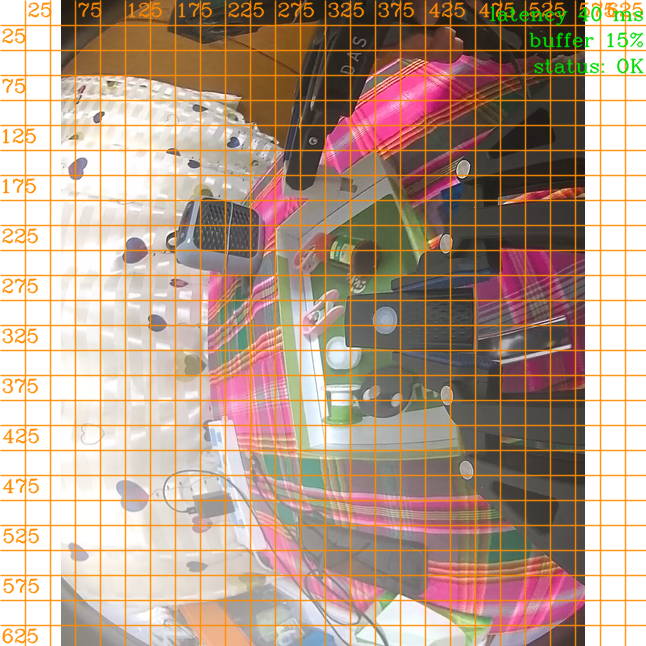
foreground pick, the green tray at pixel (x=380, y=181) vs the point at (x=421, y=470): point at (x=421, y=470)
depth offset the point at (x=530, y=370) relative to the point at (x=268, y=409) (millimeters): -175
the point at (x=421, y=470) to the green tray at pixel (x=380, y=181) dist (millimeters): 259
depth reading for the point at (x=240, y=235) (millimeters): 319
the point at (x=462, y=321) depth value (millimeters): 93
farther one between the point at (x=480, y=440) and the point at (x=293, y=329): point at (x=293, y=329)
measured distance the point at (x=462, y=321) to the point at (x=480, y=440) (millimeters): 49
